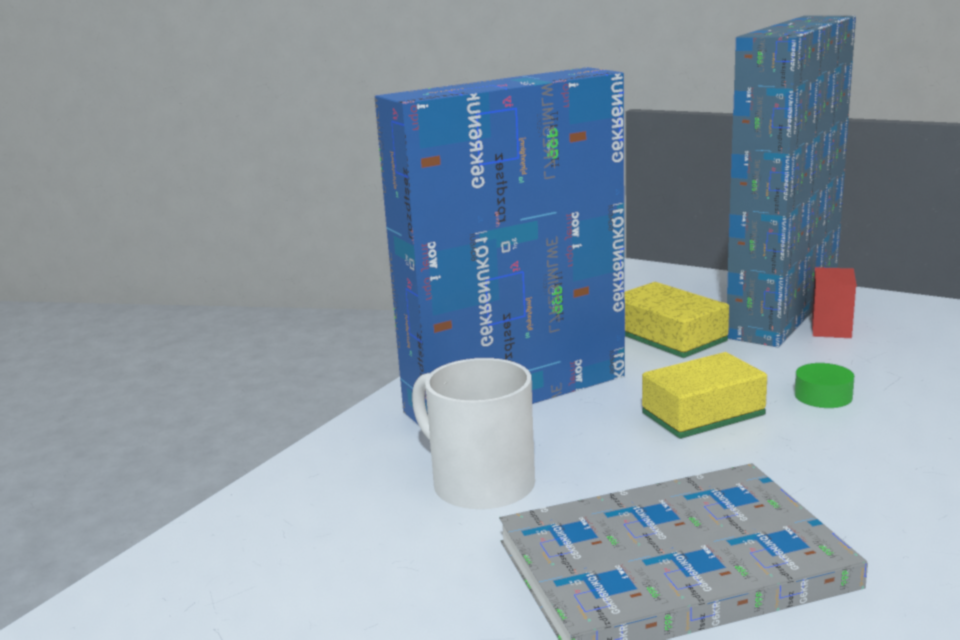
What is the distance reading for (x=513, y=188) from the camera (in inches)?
33.48

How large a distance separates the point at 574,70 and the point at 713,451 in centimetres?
35.1

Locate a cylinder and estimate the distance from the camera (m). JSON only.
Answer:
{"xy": [824, 385], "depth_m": 0.881}

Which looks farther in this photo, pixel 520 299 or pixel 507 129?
pixel 520 299

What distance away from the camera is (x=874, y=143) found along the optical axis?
1234mm

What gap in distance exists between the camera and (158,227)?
369.4 cm

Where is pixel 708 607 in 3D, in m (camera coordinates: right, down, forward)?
(0.138, 0.174, 0.616)

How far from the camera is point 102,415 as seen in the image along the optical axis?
9.604 feet

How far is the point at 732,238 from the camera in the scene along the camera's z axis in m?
1.006

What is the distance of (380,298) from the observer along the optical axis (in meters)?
3.611

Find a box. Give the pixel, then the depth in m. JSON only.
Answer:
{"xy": [786, 170], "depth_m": 0.953}

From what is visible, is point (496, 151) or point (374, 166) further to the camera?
point (374, 166)

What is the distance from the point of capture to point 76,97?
3575mm

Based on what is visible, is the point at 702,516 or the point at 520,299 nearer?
the point at 702,516

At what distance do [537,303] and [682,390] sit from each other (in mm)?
148

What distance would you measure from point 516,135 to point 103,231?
3.243 meters

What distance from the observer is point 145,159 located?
3.606 meters

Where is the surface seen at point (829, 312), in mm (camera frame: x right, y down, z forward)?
(352, -8, 1026)

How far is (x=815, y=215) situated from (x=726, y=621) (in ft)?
1.818
